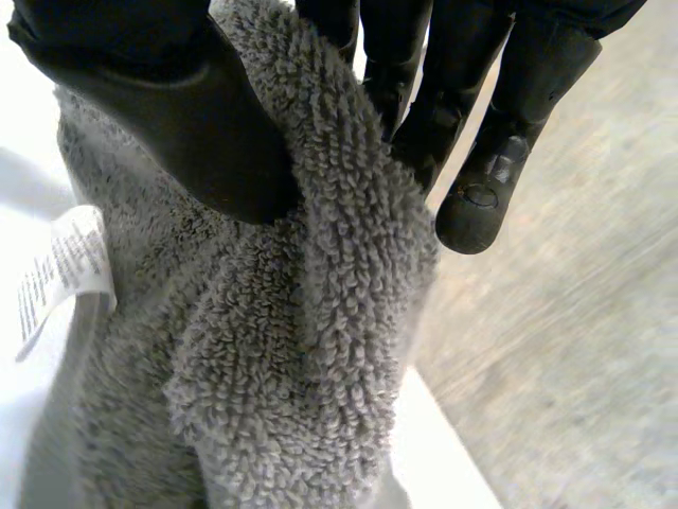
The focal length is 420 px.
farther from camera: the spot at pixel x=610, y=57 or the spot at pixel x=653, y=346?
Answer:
The spot at pixel x=610, y=57
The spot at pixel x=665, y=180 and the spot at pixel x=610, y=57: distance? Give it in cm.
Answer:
22.9cm
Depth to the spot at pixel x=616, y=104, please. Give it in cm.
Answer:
65.1cm
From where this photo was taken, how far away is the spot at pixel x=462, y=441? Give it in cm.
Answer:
66.1cm
